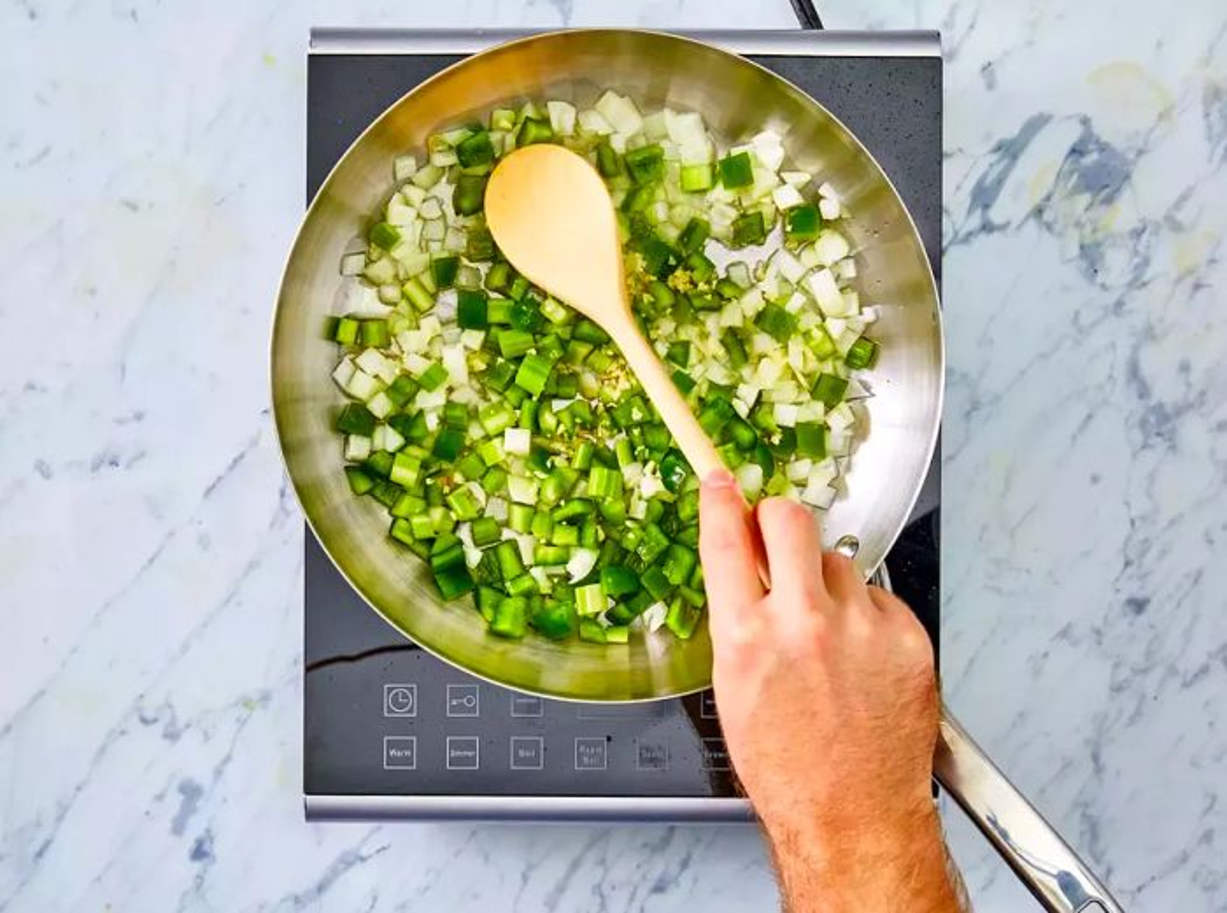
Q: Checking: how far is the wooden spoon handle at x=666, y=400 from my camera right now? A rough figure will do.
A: Around 91 cm.
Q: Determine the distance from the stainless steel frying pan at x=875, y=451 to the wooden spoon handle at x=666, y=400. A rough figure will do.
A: Somewhere around 12 cm.
